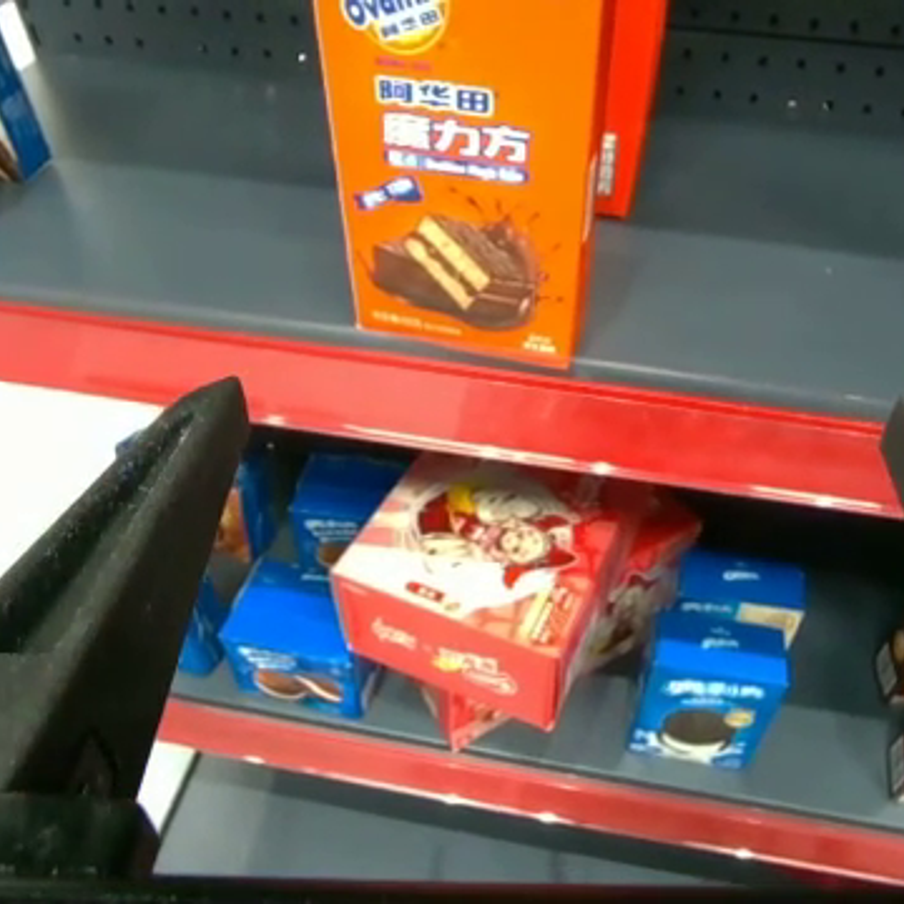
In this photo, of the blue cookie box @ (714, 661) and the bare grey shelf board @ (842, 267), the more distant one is the blue cookie box.
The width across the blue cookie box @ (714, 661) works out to 9.9 centimeters.
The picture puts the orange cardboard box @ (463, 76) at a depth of 27.6 centimeters.
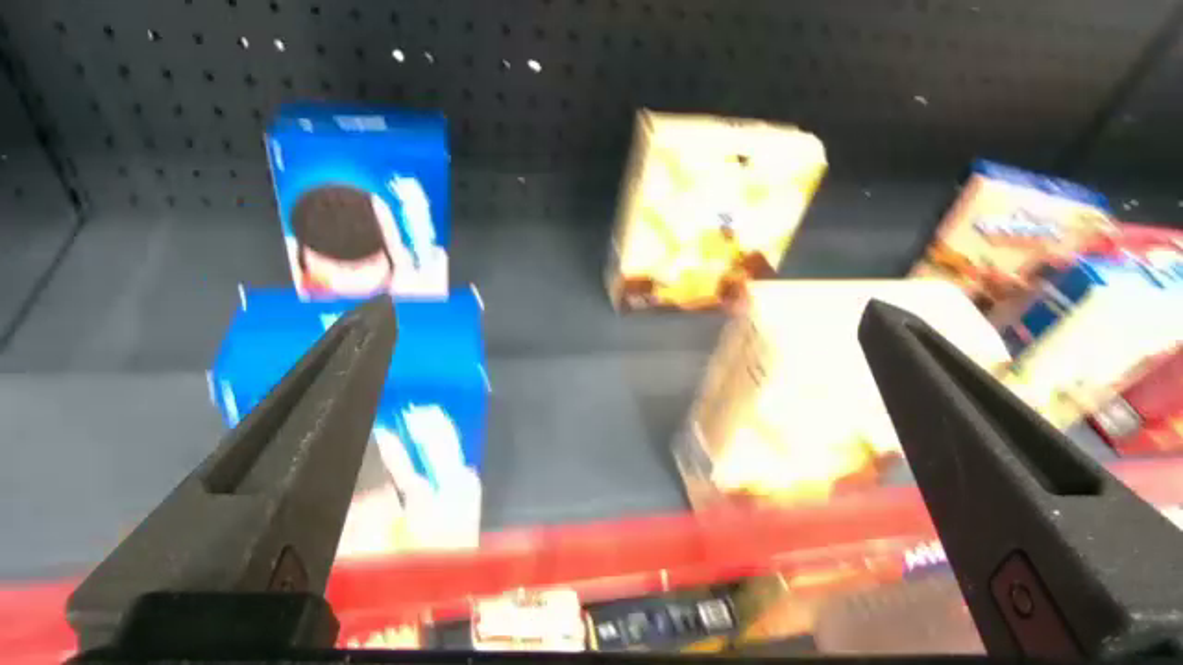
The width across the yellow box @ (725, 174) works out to 13.1 centimeters.
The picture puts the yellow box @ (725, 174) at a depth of 38.5 centimeters.
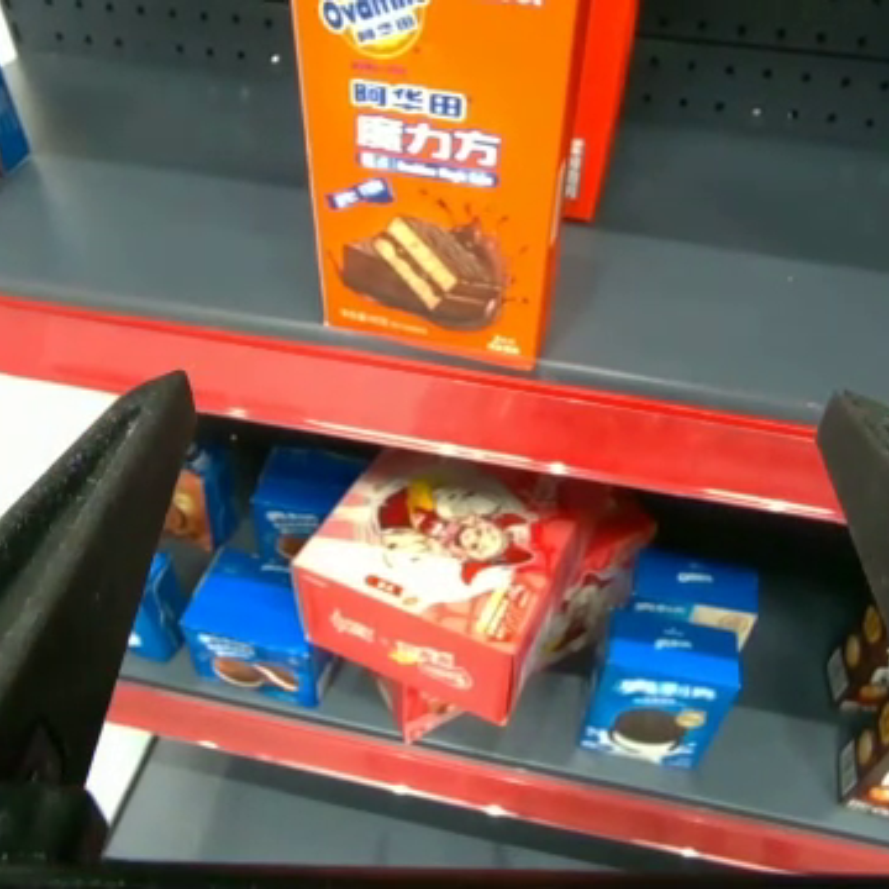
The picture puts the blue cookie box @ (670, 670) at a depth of 58.7 centimeters.
